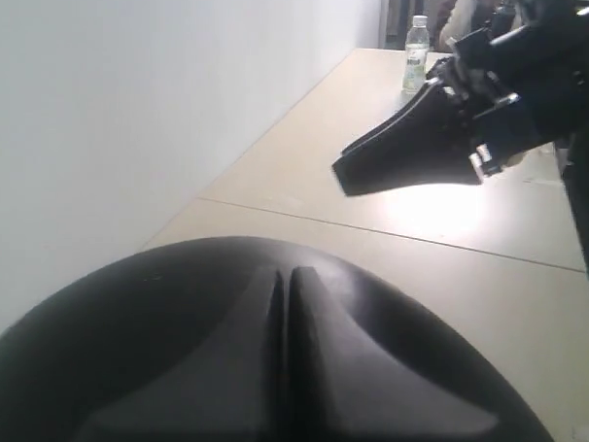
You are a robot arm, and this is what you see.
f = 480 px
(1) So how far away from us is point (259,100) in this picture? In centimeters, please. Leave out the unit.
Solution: 93.4
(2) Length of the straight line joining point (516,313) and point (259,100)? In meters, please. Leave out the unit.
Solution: 0.601
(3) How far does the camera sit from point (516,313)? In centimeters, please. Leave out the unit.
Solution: 55.6
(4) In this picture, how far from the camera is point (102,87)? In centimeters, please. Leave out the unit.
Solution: 55.4
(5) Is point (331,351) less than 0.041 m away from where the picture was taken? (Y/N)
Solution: N.
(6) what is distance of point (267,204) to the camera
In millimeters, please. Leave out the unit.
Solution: 777
